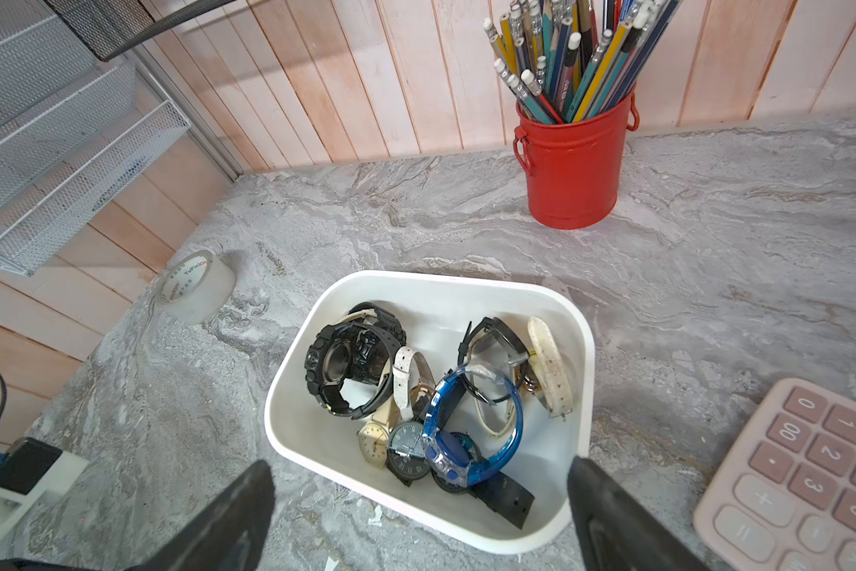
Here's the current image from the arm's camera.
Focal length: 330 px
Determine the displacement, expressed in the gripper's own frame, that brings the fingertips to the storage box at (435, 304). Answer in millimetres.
8 to the right, 64 down, 216 forward
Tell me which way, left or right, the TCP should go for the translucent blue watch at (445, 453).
right
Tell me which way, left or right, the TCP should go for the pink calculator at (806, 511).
right
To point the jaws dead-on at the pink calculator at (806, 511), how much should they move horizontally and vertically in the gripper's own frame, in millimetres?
208 to the right, 93 down
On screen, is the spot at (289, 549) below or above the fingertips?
below
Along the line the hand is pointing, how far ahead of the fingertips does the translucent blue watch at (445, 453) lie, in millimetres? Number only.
96
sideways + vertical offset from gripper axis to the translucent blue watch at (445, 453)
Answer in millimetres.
13 to the right, 109 down
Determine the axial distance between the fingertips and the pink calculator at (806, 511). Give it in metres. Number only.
0.051
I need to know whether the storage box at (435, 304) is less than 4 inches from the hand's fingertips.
nope
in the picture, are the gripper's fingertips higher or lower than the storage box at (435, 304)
lower
